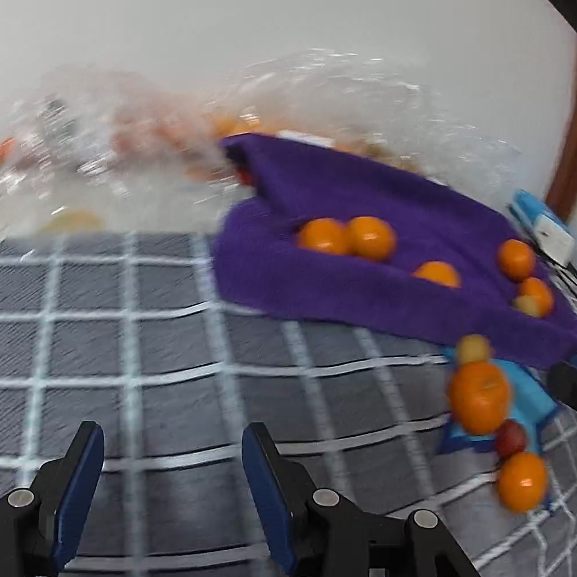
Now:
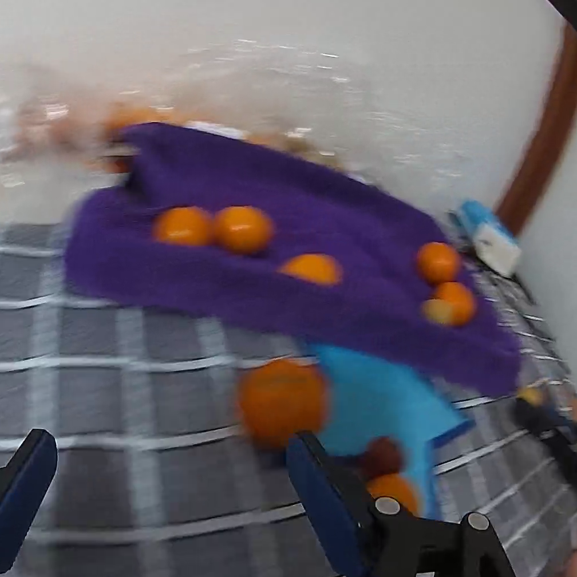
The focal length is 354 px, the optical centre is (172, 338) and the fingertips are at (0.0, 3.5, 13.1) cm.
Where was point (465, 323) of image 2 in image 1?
[547, 315]
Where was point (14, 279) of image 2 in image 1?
[162, 290]
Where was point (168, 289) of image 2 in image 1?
[327, 299]
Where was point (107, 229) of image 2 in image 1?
[272, 241]
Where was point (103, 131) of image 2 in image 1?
[201, 141]
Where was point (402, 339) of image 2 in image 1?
[510, 333]
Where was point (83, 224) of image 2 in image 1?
[246, 237]
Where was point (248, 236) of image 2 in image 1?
[378, 245]
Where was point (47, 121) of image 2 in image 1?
[146, 130]
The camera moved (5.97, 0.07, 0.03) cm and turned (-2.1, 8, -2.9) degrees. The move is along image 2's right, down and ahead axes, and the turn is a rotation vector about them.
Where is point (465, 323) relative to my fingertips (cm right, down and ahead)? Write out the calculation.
In image 1: (547, 315)
Lens distortion: too large to triangulate
Depth: about 22.2 cm
Right of the camera: about 24.7 cm
Down from the camera: about -1.2 cm
From the fingertips = (right, down, depth) - fingertips = (24.7, -1.2, 22.2) - (0.0, 3.5, 13.1) = (24.7, -4.7, 9.1) cm
Would closing now pinch that exact spot? no
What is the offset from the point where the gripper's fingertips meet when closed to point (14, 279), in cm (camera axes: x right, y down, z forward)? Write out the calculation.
In image 1: (162, 290)
Lens distortion: too large to triangulate
Depth: about 18.6 cm
Right of the camera: about -9.1 cm
Down from the camera: about -3.4 cm
From the fingertips = (right, down, depth) - fingertips = (-9.1, -3.4, 18.6) - (0.0, 3.5, 13.1) = (-9.1, -6.9, 5.5) cm
Would closing now pinch that exact spot? no
